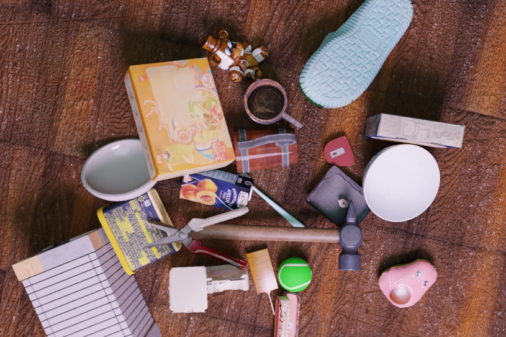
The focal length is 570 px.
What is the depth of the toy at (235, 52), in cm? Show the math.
Edges: (202, 46), (260, 70)
Real size ≈ 11.4 cm
Size in pixels = √((260 - 202)² + (70 - 46)²) = 63 px
Distance from the camera = focal length · real size / size in pixels = 570 · 11.4 / 63 = 103.1 cm
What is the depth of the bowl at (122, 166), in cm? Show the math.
Edges: (83, 185), (146, 160)
Real size ≈ 12.5 cm
Size in pixels = √((146 - 83)² + (185 - 160)²) = 68 px
Distance from the camera = focal length · real size / size in pixels = 570 · 12.5 / 68 = 104.8 cm
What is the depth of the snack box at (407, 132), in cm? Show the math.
Edges: (365, 123), (463, 137)
Real size ≈ 17.5 cm
Size in pixels = √((463 - 365)² + (137 - 123)²) = 99 px
Distance from the camera = focal length · real size / size in pixels = 570 · 17.5 / 99 = 100.8 cm
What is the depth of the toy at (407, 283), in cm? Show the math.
Edges: (387, 299), (429, 262)
Real size ≈ 10.8 cm
Size in pixels = √((429 - 387)² + (299 - 262)²) = 56 px
Distance from the camera = focal length · real size / size in pixels = 570 · 10.8 / 56 = 109.9 cm
